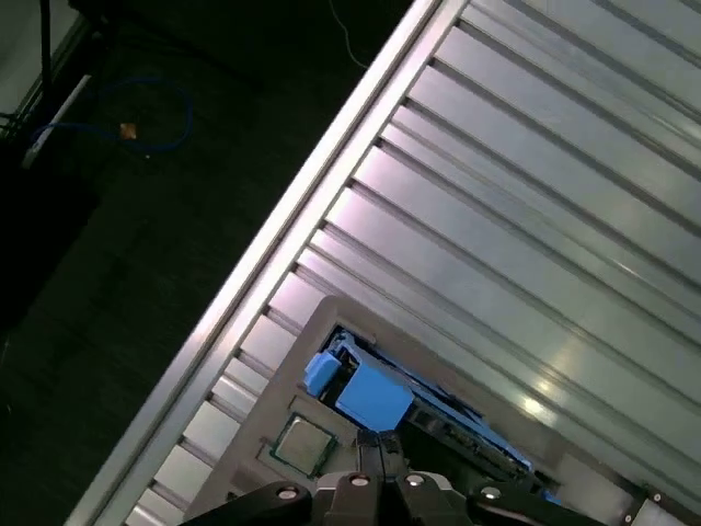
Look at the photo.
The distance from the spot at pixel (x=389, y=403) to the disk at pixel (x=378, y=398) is 0.5 centimeters.
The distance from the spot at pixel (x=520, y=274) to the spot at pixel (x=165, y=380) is 28.8 centimeters.
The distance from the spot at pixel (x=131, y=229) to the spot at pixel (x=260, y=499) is 118.7 centimeters.
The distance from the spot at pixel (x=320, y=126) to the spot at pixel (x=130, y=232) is 57.5 centimeters.
